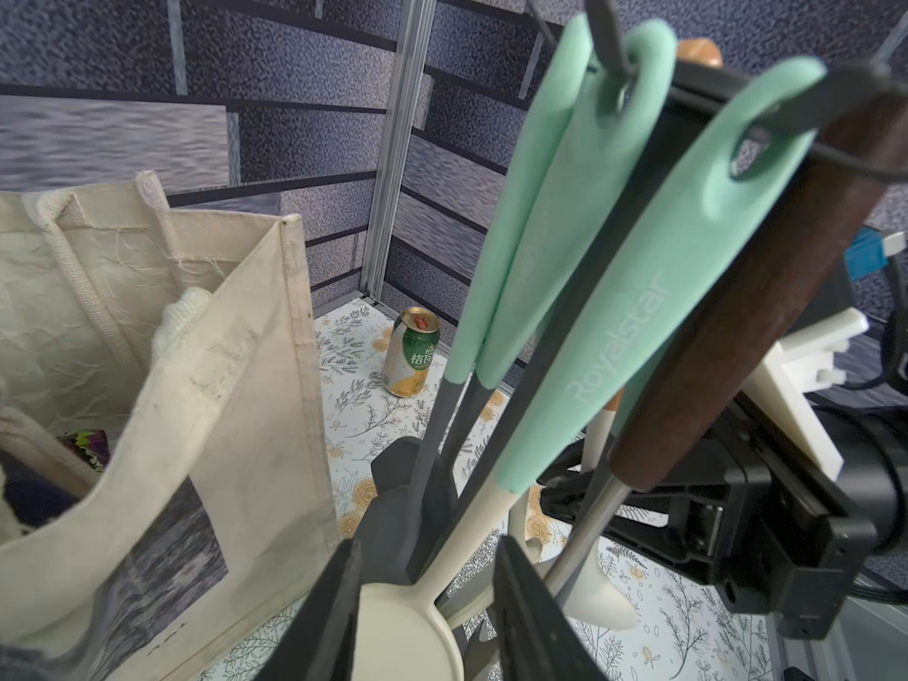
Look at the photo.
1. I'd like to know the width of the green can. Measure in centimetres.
Something like 6.4 cm.
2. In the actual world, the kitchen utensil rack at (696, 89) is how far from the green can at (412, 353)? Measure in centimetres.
Best guess: 43.9 cm.
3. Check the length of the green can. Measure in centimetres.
It's about 12.4 cm long.
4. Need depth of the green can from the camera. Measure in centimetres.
51.1 cm.
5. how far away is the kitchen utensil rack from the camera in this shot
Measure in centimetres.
I'd say 8.3 cm.
